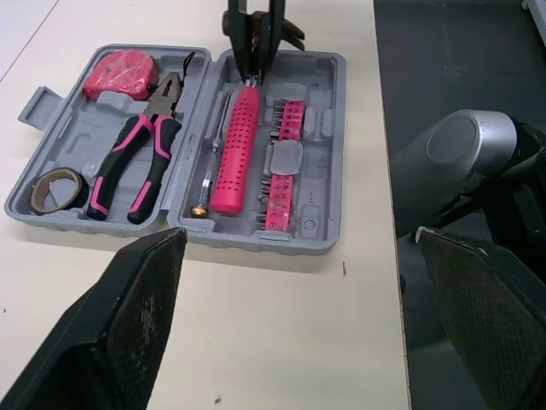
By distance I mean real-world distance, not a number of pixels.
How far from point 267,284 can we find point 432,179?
0.25 meters

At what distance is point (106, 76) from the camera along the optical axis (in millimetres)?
309

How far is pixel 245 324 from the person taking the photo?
216 millimetres

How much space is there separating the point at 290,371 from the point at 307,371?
0.01m

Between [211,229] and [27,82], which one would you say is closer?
[211,229]

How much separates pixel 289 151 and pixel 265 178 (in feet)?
0.09

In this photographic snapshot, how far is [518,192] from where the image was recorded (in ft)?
0.93

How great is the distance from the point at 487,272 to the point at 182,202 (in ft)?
0.66

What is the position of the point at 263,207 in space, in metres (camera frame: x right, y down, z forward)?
(-0.008, 0.002, 0.241)

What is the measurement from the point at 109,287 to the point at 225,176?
18.2cm

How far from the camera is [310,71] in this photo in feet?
1.04

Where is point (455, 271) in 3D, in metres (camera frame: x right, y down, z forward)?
(0.045, 0.016, 0.083)

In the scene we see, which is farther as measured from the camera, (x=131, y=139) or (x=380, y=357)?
(x=131, y=139)

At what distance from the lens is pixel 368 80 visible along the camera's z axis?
0.32m

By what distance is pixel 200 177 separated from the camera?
0.26 metres

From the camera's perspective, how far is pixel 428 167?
0.38 metres

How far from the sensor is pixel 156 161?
260mm

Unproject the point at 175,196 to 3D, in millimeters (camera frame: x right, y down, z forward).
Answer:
(-70, -6, 240)

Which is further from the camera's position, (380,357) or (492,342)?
(380,357)

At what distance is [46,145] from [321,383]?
0.904ft

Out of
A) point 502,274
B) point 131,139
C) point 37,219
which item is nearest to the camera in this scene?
point 502,274

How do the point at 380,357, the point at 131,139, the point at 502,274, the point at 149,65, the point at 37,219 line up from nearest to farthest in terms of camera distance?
the point at 502,274
the point at 380,357
the point at 37,219
the point at 131,139
the point at 149,65

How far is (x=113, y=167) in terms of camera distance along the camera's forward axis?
262 millimetres
